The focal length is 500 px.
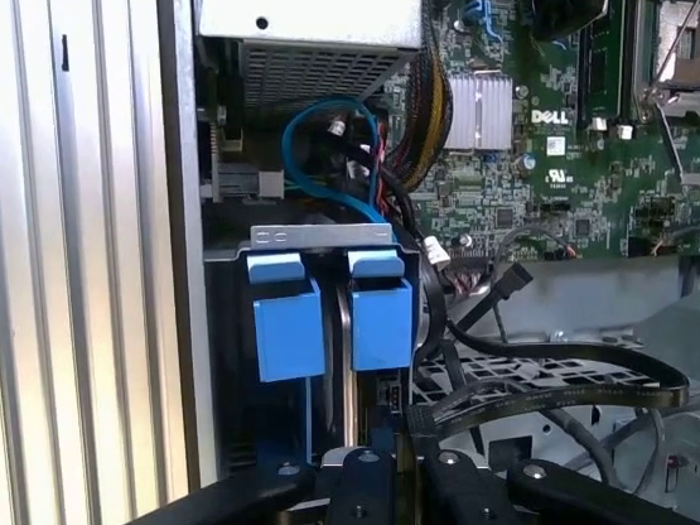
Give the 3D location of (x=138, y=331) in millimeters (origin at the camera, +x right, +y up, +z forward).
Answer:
(-126, -41, 296)

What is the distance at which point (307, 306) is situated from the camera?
0.16 m

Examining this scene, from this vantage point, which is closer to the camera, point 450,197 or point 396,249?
point 396,249

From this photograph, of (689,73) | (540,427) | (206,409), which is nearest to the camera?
(206,409)

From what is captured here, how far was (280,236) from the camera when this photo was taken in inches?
5.94

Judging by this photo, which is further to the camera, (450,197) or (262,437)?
(450,197)

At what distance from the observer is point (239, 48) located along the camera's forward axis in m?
0.14

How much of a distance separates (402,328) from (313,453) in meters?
0.07

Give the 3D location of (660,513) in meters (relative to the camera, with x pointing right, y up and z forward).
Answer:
(0.056, -0.045, 0.088)

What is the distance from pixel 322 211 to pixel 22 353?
202 mm

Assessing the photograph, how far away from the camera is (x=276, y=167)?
0.671 feet

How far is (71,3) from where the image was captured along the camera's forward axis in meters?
0.27

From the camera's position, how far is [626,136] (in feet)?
1.01

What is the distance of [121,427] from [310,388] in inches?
6.66

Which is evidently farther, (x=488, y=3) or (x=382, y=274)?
(x=488, y=3)

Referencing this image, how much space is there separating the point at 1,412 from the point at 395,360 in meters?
0.25

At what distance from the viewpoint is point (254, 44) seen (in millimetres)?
138

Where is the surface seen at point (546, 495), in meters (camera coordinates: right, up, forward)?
(0.039, -0.046, 0.096)

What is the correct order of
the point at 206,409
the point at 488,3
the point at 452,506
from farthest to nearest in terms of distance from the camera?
1. the point at 488,3
2. the point at 206,409
3. the point at 452,506

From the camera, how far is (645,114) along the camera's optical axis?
330 millimetres

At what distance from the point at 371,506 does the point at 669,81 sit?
358 millimetres

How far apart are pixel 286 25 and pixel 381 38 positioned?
0.088 ft

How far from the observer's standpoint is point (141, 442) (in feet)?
0.99
